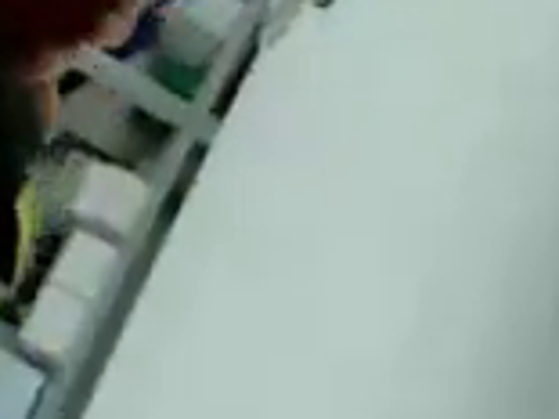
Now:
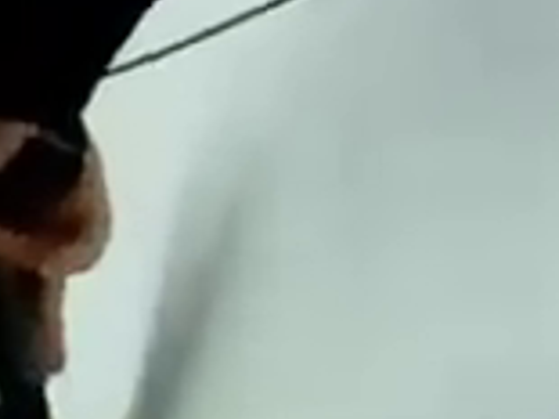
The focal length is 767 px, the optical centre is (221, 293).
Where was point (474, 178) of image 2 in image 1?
out of view
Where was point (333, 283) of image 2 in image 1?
[530, 404]
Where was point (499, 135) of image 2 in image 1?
out of view
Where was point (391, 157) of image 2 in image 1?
out of view
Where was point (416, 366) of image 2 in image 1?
out of view
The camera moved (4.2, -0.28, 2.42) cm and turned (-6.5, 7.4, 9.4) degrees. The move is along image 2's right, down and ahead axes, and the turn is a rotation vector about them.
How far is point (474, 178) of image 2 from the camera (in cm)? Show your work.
Same point in image 1: out of view, so can't triangulate
Depth ≈ 19.0 cm
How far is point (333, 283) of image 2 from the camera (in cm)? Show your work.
Same point in image 1: (530, 404)
Lens distortion: too large to triangulate
Depth ≈ 24.0 cm
